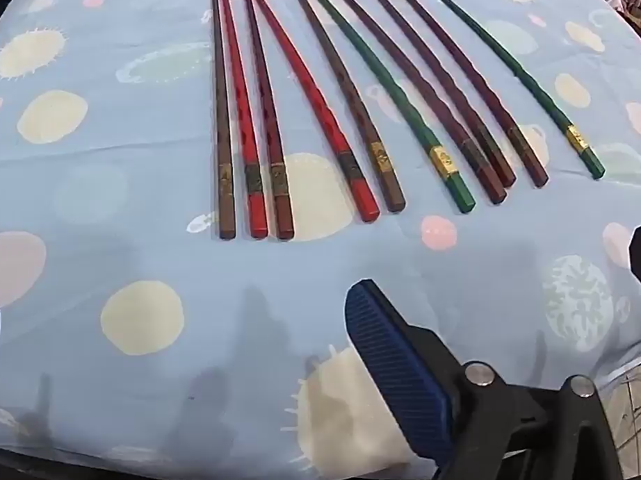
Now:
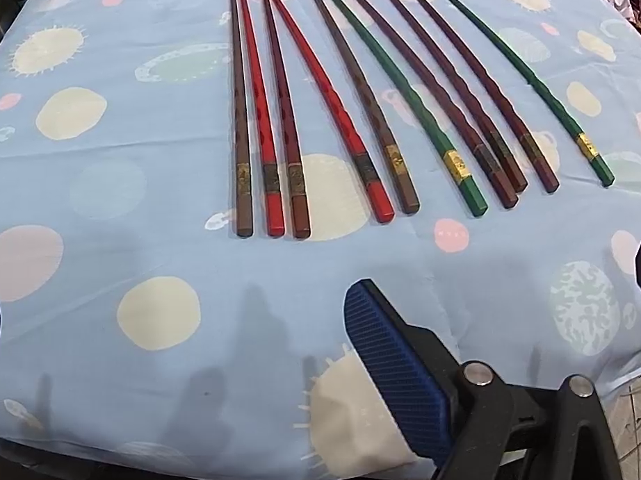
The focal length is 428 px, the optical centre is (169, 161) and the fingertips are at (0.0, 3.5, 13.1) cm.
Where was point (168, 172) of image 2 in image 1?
[151, 174]
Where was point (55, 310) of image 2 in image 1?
[45, 314]
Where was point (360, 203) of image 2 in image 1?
[345, 202]
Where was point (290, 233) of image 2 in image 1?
[274, 234]
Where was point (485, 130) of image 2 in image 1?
[472, 124]
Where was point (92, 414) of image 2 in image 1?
[85, 419]
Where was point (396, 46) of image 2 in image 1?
[380, 41]
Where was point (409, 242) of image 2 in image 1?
[396, 240]
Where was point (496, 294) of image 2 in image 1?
[486, 291]
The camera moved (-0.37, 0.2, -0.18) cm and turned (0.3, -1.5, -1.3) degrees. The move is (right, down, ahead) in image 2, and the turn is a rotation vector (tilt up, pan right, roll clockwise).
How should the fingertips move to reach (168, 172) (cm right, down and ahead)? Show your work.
Same point in image 1: (151, 174)
Lens distortion: small
Corrected for the turn = (151, 174) rotated by (-0.3, 1.5, 1.3) degrees = (162, 176)
Parallax in x = 162 - 168 = -6 px, too small to triangulate
Depth by eye ~ 22.8 cm
Right of the camera = (x - centre x) * depth / focal length = (168 - 169) * 22.8 / 428 = -0.1 cm
Down from the camera = (y - centre y) * depth / focal length = (172 - 161) * 22.8 / 428 = 0.6 cm
From the fingertips = (right, down, depth) - fingertips = (-0.1, 0.6, 22.8) - (0.0, 3.5, 13.1) = (-0.1, -2.9, 9.7) cm
Would the fingertips close on that exact spot? no
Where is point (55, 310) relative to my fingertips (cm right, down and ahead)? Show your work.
Same point in image 1: (45, 314)
Lens distortion: too large to triangulate
Depth by eye ~ 18.4 cm
Right of the camera ~ -5.2 cm
Down from the camera ~ 6.9 cm
From the fingertips = (right, down, depth) - fingertips = (-5.2, 6.9, 18.4) - (0.0, 3.5, 13.1) = (-5.2, 3.4, 5.3) cm
Would the fingertips close on that exact spot? no
